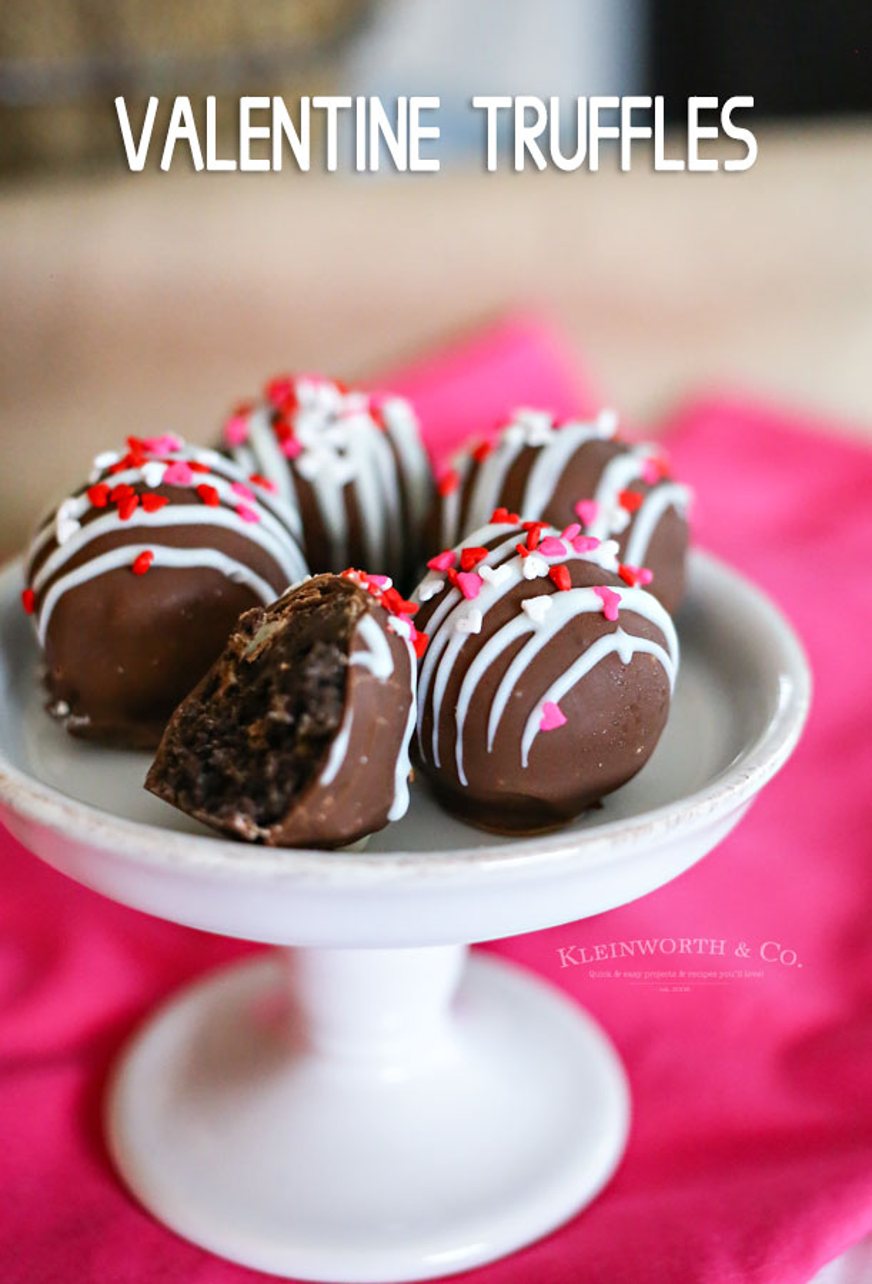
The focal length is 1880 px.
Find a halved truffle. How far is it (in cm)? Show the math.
Position in the image: (300, 719)
Endpoints: (214, 828), (397, 594)
Size in pixels = sqrt((397 - 214)^2 + (828 - 594)^2) = 297 px
Actual size ≈ 3.6 cm
Distance from the camera = focal length * actual size / size in pixels = 1880 * 3.6 / 297 = 22.8 cm
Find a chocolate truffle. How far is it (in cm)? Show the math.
Position in the image: (538, 675)
Endpoints: (524, 832), (550, 527)
Size in pixels = sqrt((550 - 524)^2 + (832 - 527)^2) = 306 px
Actual size ≈ 3.9 cm
Distance from the camera = focal length * actual size / size in pixels = 1880 * 3.9 / 306 = 24.0 cm
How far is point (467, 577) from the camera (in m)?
0.243
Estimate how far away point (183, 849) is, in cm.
21.5
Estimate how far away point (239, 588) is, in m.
0.256
